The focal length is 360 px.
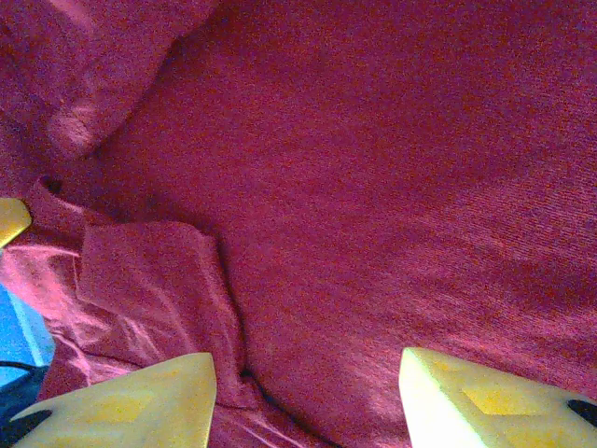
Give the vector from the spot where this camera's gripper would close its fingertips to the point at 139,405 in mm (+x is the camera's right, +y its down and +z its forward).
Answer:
(-33, -1, -23)

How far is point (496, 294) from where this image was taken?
108mm

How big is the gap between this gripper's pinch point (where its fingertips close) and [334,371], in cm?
7.1

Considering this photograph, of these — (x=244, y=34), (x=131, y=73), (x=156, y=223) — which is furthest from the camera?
(x=156, y=223)

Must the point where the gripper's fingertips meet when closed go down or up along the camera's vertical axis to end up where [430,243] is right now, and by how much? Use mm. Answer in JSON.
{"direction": "up", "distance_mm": 31}

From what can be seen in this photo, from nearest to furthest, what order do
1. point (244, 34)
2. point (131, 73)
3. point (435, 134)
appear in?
point (435, 134)
point (244, 34)
point (131, 73)

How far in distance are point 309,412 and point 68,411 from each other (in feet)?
0.44

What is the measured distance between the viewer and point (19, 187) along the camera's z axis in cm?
25.2

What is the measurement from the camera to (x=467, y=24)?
0.293 ft

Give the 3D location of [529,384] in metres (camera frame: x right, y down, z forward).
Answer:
(0.044, 0.031, 0.070)

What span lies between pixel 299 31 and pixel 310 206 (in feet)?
0.19

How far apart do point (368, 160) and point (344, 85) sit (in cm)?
2.4

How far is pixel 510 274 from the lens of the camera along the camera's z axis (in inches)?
4.09

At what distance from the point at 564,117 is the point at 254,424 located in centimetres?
19.5

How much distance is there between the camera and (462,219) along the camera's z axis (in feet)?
0.35

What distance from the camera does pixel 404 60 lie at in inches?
3.94

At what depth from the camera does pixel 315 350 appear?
0.16 meters

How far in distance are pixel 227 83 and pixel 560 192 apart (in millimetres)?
113

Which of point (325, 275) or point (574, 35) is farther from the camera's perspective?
point (325, 275)

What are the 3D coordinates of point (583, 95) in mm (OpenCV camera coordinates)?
(64, -29, 82)

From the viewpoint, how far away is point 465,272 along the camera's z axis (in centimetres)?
11.1

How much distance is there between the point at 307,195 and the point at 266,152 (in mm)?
23

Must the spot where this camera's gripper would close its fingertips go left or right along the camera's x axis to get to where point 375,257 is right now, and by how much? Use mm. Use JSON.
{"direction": "right", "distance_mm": 24}

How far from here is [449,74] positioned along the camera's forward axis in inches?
3.75

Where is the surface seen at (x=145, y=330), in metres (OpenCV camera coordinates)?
(-0.098, 0.067, 0.228)

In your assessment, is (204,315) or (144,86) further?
(204,315)

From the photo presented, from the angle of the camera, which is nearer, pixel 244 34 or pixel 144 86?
pixel 244 34
